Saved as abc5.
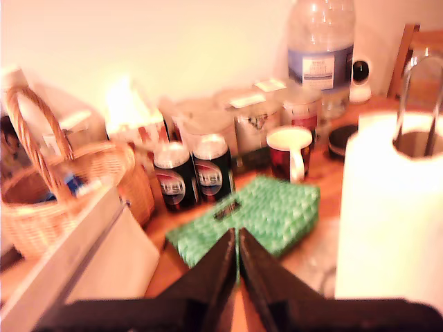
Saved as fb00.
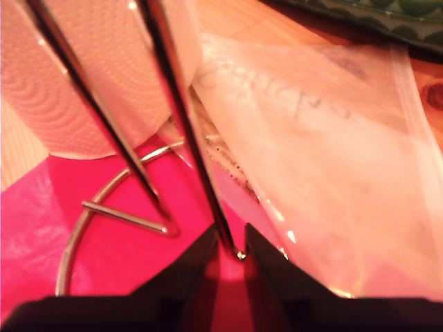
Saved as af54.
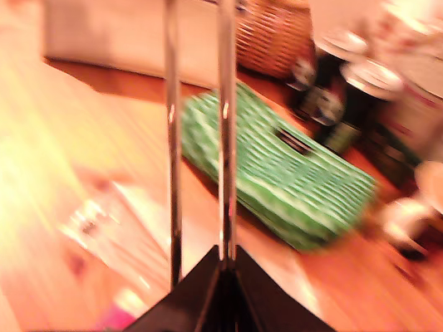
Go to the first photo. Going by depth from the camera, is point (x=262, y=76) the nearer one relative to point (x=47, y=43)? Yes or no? No.
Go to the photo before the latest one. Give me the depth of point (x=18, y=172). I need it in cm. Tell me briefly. Close to 18.7 centimeters.
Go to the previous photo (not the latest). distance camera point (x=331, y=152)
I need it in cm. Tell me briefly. Close to 16.8 centimeters.
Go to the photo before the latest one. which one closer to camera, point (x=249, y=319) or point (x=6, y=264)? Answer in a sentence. Point (x=249, y=319) is closer to the camera.
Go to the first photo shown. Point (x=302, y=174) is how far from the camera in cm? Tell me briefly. Close to 54.8 centimeters.
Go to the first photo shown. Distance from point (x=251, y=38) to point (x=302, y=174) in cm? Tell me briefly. Somewhere around 39.4 centimeters.
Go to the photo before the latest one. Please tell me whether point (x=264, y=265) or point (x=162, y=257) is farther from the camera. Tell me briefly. Farther: point (x=162, y=257)
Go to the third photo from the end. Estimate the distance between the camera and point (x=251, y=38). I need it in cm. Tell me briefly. 75.9 centimeters.
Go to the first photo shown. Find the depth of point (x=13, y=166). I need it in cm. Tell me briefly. Roughly 53.8 centimeters.
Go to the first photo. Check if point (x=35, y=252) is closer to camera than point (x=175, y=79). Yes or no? Yes.
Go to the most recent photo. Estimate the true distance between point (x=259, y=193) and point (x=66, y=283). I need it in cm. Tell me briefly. Roughly 18.3 centimeters in a straight line.
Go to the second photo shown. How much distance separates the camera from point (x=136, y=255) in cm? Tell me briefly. Close to 14.5 centimeters.
